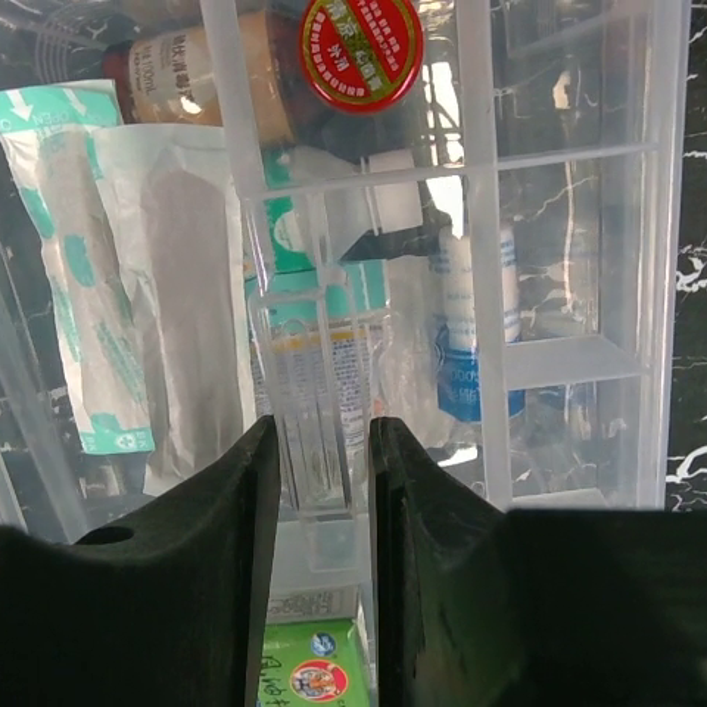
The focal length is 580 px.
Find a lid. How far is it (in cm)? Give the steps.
Position in the image: (360, 44)
Edge pixels: (299, 56), (421, 56)
Apparent size = 421 - 299 = 122 px
True size: about 2.5 cm
Distance from the camera = focal length * true size / apparent size = 580 * 2.5 / 122 = 11.9 cm
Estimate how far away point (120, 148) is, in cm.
11.9
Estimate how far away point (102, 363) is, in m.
0.143
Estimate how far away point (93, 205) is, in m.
0.127
